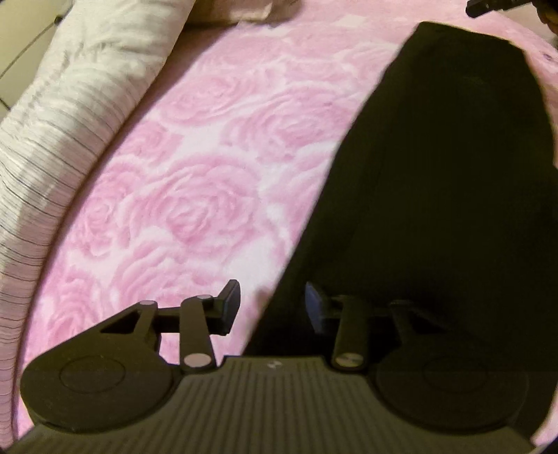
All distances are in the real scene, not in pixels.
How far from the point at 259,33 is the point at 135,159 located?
1.033ft

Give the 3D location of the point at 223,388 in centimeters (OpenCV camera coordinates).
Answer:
(-1.2, 3.7, 5.2)

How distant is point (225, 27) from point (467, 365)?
0.593m

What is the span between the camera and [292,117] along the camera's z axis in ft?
0.914

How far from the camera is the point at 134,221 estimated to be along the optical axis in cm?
26.6

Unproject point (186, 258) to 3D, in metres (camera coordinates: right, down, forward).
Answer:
(-0.089, 0.028, 0.246)

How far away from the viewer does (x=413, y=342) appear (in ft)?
0.213

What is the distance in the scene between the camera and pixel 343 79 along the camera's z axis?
291 millimetres

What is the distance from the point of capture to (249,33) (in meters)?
0.381

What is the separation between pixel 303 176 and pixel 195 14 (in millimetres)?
468

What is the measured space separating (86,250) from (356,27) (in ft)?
1.787

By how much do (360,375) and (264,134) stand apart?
264mm

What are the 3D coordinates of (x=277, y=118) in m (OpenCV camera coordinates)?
(0.001, -0.128, 0.281)

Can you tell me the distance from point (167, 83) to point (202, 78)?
0.068 m

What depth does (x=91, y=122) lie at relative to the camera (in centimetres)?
24.5

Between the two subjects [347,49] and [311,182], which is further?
[347,49]

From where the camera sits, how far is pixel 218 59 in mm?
355

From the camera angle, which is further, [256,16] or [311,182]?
[256,16]

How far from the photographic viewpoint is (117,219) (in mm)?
271

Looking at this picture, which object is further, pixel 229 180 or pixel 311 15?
pixel 311 15

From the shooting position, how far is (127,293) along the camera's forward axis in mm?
241
